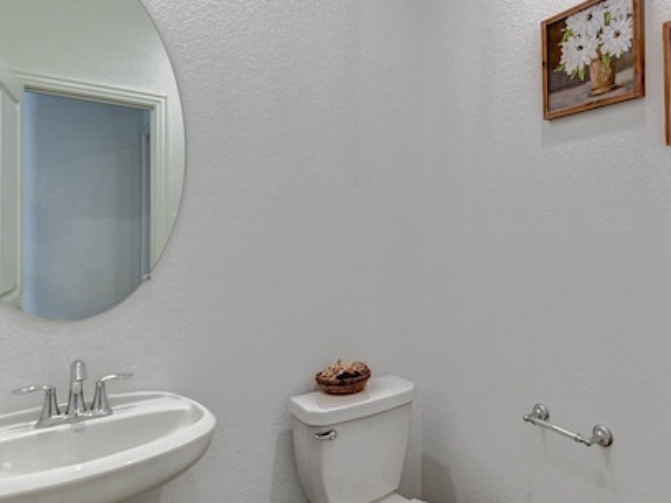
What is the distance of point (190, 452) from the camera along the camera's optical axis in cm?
115

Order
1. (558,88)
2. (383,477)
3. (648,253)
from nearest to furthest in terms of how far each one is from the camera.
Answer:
(648,253) < (558,88) < (383,477)

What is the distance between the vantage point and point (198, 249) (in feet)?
4.98

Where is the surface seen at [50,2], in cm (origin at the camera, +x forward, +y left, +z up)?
(136, 70, 62)

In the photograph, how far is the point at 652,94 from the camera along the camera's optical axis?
1.14 meters

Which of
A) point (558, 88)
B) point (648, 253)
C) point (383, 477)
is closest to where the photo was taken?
point (648, 253)

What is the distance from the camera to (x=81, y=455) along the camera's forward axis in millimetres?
1277

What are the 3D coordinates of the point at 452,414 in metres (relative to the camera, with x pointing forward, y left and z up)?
(1.78, -0.43, -0.59)

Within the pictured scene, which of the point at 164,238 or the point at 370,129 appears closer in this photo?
the point at 164,238

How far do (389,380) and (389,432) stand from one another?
184mm

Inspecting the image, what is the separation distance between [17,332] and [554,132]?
1.49 meters

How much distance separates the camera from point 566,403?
53.8 inches

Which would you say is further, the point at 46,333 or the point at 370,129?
the point at 370,129

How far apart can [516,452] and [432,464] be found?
17.3 inches

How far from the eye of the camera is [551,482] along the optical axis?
1.41 meters

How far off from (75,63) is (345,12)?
0.84 metres

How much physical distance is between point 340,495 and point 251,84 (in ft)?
4.20

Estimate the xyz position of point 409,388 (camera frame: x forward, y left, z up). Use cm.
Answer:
(166, -25, -45)

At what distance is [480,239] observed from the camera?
165 centimetres

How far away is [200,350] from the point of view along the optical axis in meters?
1.52

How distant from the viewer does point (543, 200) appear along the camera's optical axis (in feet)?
4.67

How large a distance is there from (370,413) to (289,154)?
0.85 meters
